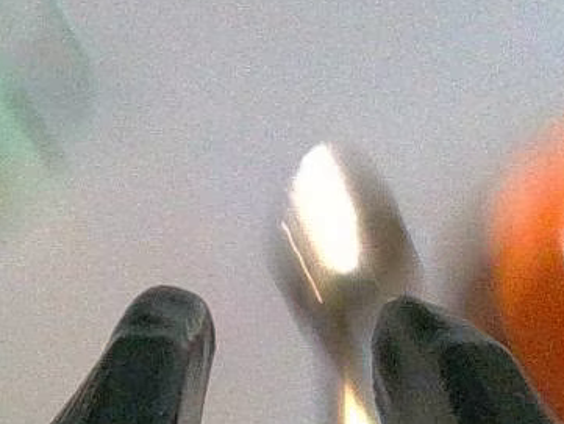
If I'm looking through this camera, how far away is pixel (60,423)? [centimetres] Maybe 6.6 cm.
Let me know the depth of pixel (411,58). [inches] Pixel (411,58) sits about 11.0 in away.
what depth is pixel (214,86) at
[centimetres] 27.5 cm or so.
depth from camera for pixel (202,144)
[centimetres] Its depth is about 25.0 cm.
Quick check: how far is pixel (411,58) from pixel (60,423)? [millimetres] Estimated: 243 mm.
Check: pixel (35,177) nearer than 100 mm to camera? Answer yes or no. No.
